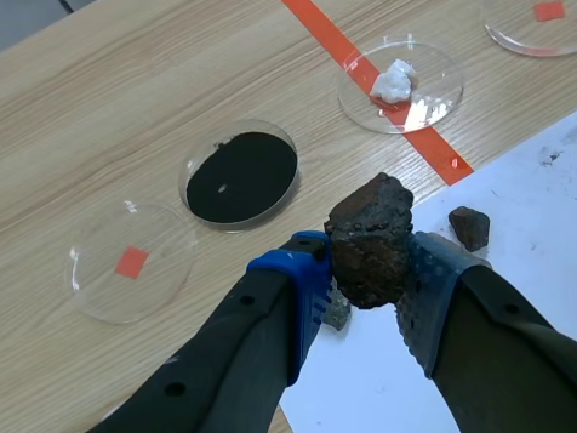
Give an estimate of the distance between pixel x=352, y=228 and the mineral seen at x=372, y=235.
0.6 centimetres
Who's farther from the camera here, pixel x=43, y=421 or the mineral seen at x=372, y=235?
pixel x=43, y=421
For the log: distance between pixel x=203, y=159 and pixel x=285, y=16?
15.4 centimetres
